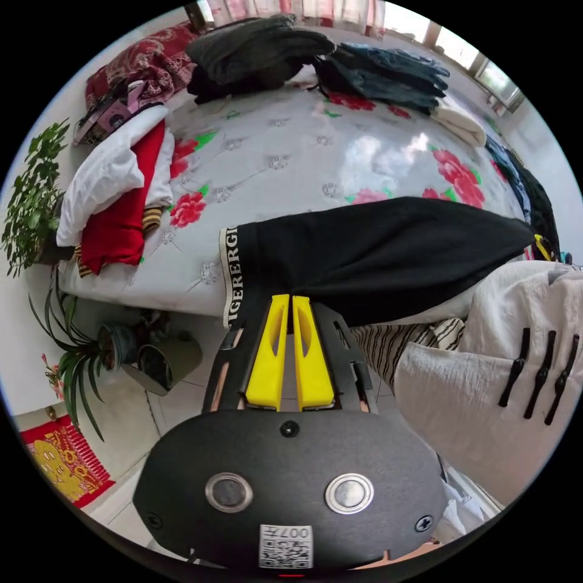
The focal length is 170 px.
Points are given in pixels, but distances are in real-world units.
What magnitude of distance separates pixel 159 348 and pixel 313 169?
1.00m

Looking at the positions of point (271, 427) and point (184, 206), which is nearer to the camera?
point (271, 427)

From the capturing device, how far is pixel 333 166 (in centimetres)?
25.5

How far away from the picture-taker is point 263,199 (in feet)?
0.82

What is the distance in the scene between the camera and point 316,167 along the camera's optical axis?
25.5 cm

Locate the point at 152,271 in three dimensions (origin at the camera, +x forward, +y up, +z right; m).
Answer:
(0.246, 0.046, -0.257)

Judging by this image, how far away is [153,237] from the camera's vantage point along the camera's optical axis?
25.0cm

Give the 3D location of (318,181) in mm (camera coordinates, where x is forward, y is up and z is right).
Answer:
(253, 196, 43)

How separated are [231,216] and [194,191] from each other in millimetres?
114

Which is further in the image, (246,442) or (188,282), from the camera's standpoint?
(188,282)

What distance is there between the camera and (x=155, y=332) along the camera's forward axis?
34.87 inches

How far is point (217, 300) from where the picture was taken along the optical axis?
247mm

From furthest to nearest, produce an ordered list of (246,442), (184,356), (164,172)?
(184,356), (164,172), (246,442)

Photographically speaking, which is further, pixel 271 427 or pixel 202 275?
pixel 202 275

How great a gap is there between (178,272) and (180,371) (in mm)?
836

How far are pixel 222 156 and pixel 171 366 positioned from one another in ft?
3.07

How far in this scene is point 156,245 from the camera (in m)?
0.25

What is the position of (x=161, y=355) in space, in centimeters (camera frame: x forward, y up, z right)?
(75.8, -33.4, -74.5)

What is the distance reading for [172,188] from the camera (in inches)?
10.29

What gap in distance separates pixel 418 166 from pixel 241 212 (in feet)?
1.29

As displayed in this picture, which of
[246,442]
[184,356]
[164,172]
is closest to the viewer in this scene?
[246,442]

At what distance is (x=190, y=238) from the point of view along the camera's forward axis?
0.809ft

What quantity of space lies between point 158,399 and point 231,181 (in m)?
1.78
